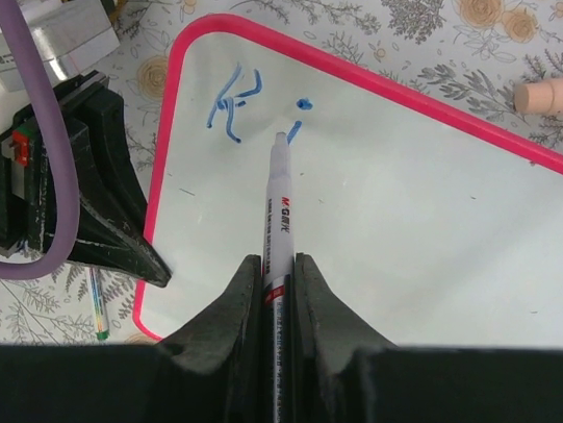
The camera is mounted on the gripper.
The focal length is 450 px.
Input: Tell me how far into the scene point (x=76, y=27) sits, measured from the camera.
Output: 18.5 centimetres
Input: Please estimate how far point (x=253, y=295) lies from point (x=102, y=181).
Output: 18.1 centimetres
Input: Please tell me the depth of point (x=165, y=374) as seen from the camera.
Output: 4.0 centimetres
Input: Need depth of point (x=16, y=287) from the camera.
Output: 38.0 centimetres
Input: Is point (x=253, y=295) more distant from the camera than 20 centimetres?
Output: no
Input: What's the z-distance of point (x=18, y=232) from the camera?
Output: 25.8 centimetres
